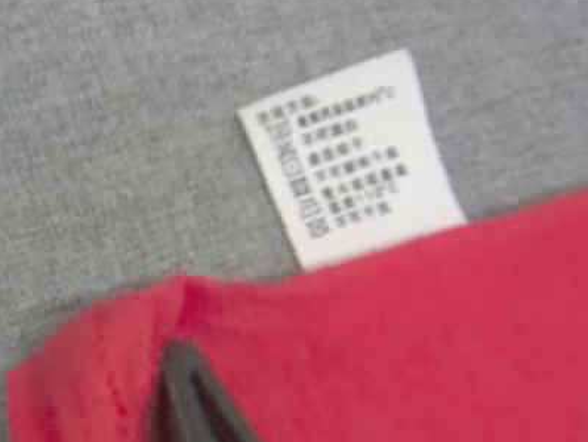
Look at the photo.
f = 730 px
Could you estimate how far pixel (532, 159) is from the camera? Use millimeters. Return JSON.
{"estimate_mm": 126}
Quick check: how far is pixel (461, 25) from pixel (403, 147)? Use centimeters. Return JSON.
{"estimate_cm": 2.4}
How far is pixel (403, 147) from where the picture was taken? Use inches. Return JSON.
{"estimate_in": 4.7}
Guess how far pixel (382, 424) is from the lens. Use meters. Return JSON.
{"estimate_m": 0.105}
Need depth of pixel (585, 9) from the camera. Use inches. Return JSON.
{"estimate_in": 5.5}
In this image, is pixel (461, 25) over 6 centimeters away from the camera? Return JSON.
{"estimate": true}
